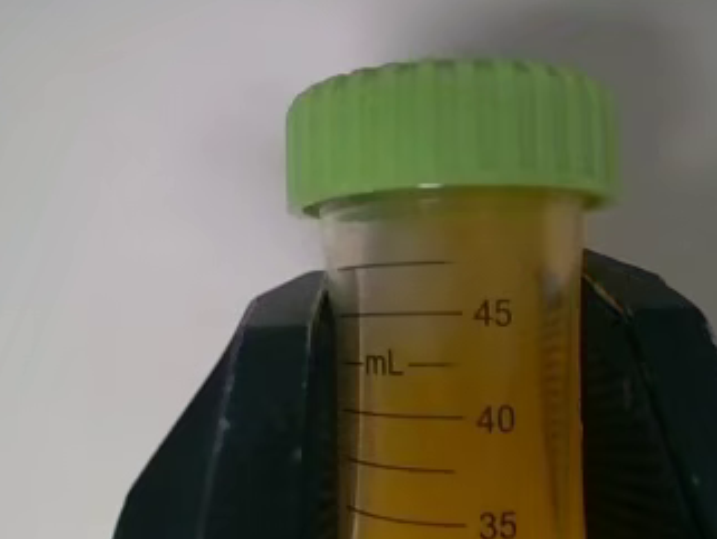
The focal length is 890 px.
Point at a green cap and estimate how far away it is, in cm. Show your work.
Location: (490, 124)
Endpoints: (286, 136), (612, 129)
Size in pixels = sqrt((612 - 286)**2 + (136 - 129)**2) = 326 px
Actual size ~ 3.3 cm
Distance from the camera = focal length * actual size / size in pixels = 890 * 3.3 / 326 = 9.0 cm
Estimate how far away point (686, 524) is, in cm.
6.1
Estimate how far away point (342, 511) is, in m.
0.09
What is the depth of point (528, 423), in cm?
8.3
